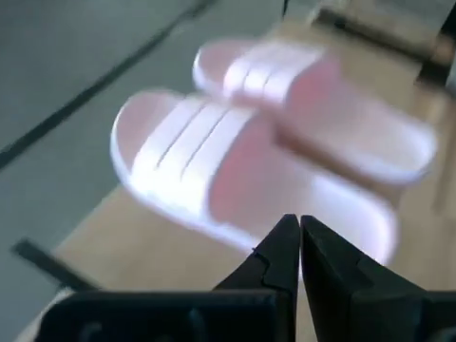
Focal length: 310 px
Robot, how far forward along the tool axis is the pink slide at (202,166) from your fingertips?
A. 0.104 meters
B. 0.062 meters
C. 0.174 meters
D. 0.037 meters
A

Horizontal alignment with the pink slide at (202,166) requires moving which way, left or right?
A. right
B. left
B

